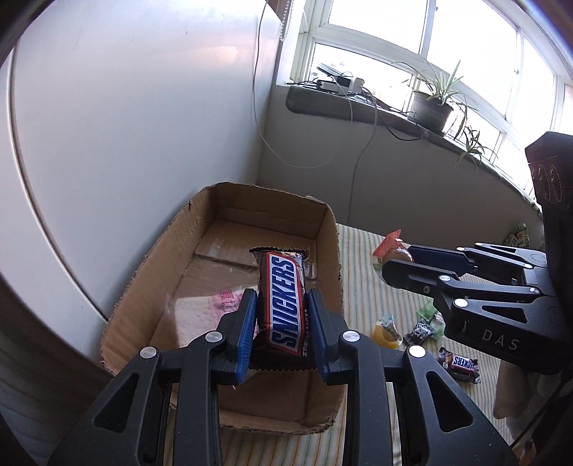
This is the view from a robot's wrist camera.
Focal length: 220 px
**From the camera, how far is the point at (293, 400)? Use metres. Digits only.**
0.151

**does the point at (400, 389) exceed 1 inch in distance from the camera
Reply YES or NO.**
YES

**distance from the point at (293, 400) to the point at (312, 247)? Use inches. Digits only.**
7.9

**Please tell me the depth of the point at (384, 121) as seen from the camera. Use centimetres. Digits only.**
51.2

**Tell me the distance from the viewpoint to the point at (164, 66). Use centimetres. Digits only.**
12.5

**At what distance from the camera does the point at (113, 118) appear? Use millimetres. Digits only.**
101

